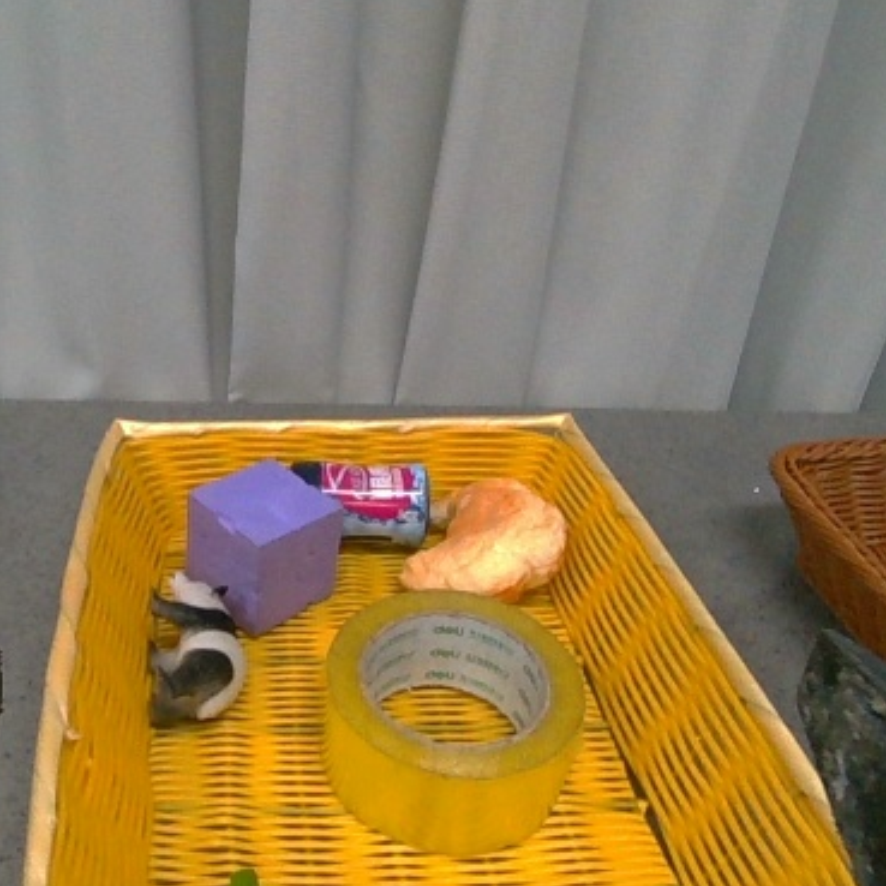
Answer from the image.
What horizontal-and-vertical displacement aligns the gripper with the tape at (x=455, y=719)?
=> Right: 0.062 m; down: 0.258 m
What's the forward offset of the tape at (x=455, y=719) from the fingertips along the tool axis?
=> ~0.260 m
